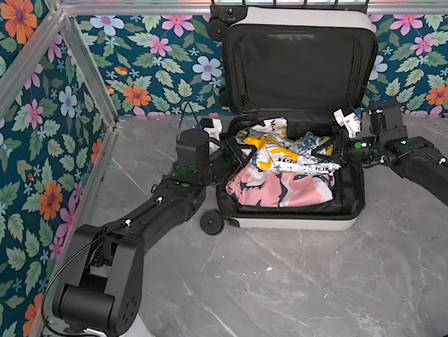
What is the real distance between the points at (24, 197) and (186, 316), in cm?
46.3
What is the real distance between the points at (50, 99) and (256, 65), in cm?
53.8
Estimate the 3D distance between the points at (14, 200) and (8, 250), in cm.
11.0
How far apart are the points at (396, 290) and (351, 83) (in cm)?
52.8
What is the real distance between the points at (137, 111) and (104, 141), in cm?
14.4
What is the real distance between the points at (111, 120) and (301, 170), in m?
0.737
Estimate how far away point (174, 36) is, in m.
1.024
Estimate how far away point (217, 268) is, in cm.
90.7
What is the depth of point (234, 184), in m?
0.951
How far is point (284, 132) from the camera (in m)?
1.083
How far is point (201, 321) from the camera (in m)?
0.832
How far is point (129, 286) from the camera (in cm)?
47.2
